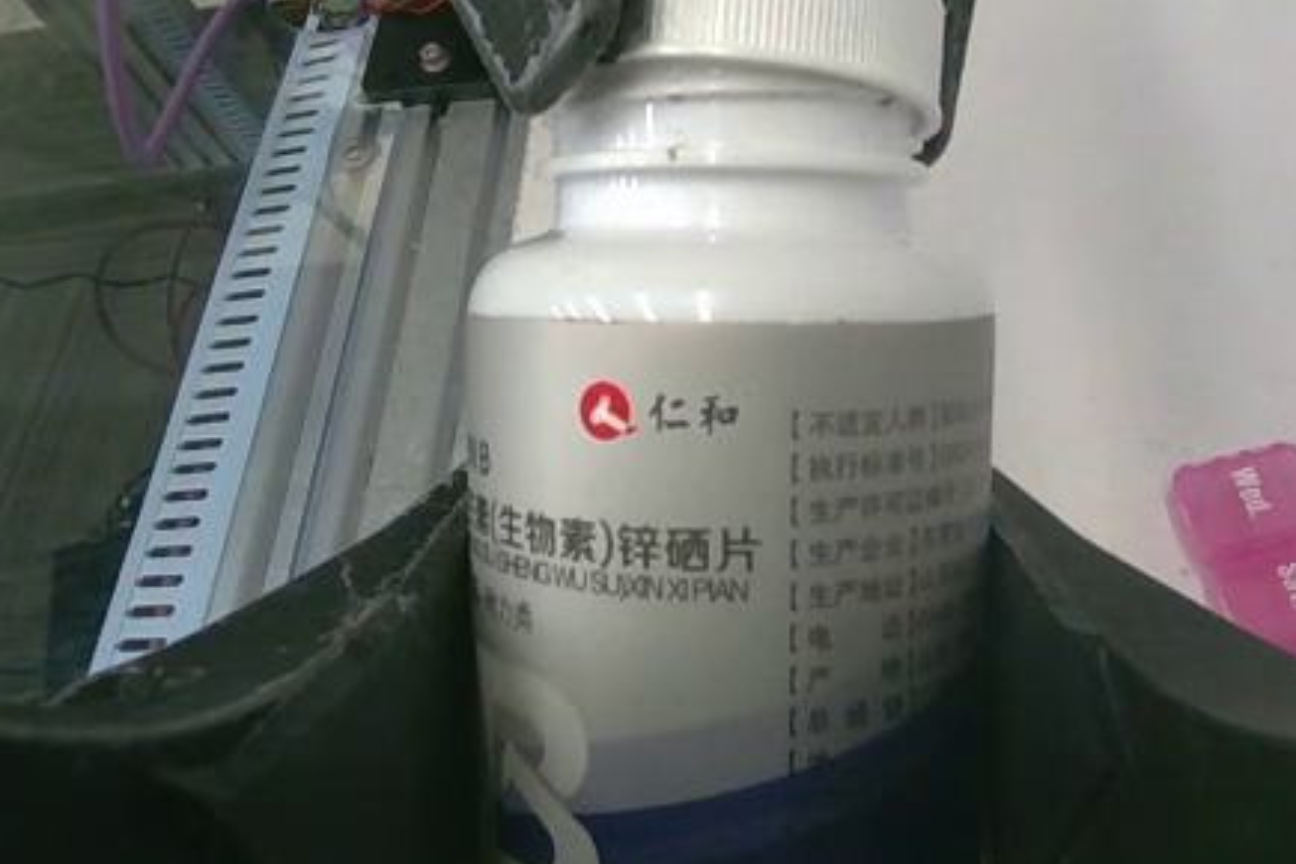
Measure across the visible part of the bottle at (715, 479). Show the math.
True size ≈ 4.7 cm
Endpoints: (472, 479), (987, 479)
Apparent size = 987 − 472 = 515 px
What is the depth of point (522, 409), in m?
0.096
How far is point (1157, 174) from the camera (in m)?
0.424
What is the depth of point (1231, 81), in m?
0.441
